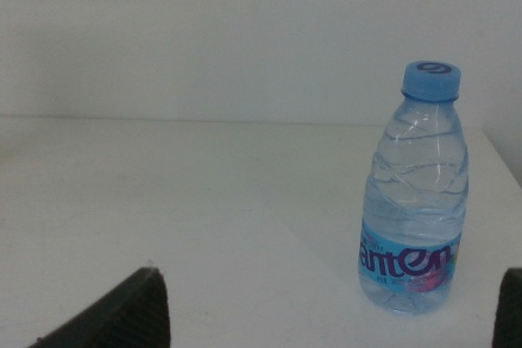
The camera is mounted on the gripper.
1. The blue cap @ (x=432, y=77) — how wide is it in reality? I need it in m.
0.031 metres.
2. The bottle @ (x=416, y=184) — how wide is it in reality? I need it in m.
0.062 metres.
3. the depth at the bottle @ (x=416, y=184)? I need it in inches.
12.8 inches.
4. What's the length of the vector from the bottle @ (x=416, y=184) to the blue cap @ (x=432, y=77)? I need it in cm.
6.5 centimetres.
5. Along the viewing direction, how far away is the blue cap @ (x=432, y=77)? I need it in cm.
30.1 centimetres.
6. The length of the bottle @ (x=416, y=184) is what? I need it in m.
0.169 metres.
